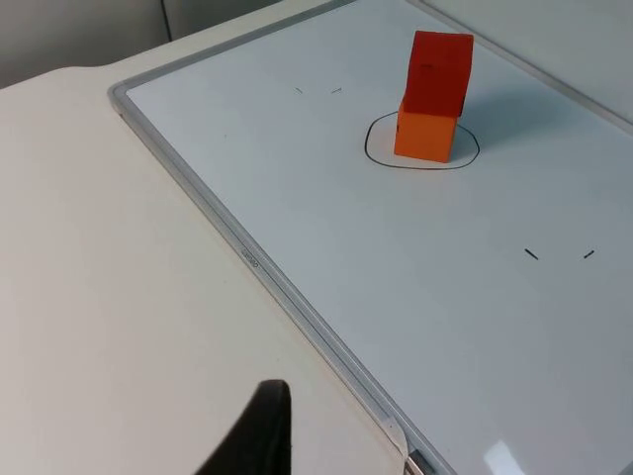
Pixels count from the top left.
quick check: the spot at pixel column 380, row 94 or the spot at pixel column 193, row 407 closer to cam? The spot at pixel column 193, row 407 is nearer.
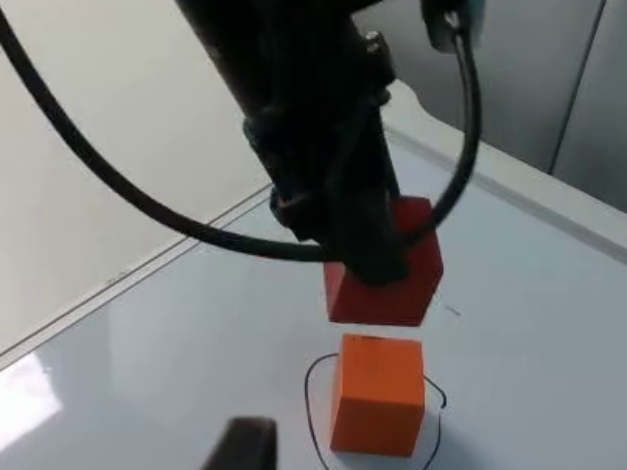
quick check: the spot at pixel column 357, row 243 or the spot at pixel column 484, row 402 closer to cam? The spot at pixel column 357, row 243 is nearer.
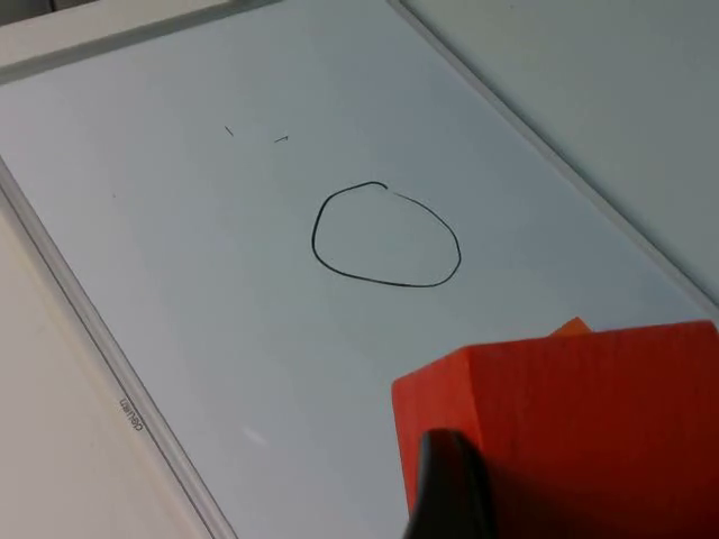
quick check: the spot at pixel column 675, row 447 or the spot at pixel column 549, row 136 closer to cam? The spot at pixel column 675, row 447 is nearer.
